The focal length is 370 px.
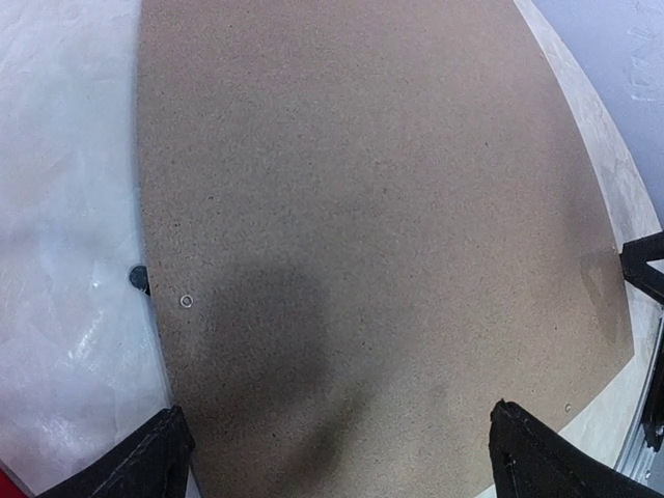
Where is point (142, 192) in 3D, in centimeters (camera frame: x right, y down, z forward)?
(-6.2, -1.9, 10.7)

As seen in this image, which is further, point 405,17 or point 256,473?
point 405,17

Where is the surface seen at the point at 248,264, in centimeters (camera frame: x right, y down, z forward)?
(-2.7, 0.5, 11.7)

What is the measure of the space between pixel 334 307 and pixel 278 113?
7.6 centimetres

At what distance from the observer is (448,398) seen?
13.9 cm

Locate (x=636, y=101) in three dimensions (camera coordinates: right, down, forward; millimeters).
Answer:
(392, -192, 331)

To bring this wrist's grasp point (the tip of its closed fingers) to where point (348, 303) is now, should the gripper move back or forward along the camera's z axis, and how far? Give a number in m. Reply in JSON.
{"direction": "forward", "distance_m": 0.035}

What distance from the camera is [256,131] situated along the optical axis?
128mm

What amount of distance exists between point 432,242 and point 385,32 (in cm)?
11.5

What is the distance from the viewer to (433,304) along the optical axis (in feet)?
0.476

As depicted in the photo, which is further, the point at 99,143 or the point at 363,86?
the point at 363,86

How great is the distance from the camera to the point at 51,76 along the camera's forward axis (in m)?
0.098

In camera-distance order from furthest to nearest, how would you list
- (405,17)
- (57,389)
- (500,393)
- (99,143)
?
(405,17) > (500,393) > (99,143) > (57,389)

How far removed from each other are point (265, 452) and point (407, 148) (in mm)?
134

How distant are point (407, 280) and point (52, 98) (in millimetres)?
154

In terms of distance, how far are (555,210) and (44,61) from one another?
27.8 cm

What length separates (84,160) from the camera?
0.101 metres

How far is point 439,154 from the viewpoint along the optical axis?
16.4cm

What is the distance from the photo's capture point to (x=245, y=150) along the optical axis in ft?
0.409

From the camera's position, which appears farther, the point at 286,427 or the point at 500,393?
the point at 500,393

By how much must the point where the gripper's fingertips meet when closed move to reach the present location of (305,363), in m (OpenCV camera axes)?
(-0.010, -0.013, 0.023)

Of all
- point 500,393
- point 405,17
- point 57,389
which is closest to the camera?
point 57,389

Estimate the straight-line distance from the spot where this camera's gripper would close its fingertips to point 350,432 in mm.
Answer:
28

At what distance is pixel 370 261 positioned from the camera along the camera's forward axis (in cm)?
13.7

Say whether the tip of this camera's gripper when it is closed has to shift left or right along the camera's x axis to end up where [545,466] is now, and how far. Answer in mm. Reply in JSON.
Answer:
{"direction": "right", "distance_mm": 46}

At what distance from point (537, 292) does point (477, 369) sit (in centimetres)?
6.3

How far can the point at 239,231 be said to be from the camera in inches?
4.64
